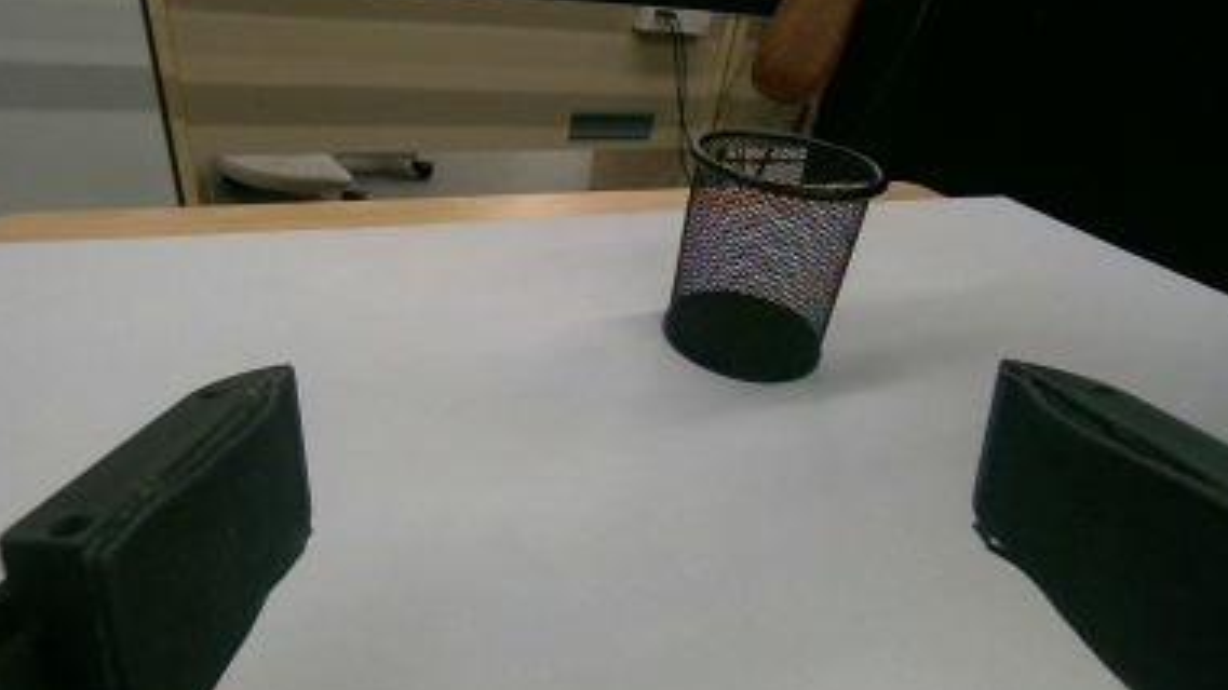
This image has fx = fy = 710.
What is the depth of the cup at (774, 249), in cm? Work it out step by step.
True size: about 12.3 cm
Edges: (752, 380), (794, 138)
Size in the image = sqrt((794 - 752)^2 + (380 - 138)^2) = 246 px
Depth = focal length * true size / size in the image = 710 * 12.3 / 246 = 35.5 cm
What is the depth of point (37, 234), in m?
0.428
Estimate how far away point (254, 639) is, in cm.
19.6
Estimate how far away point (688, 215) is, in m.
0.338
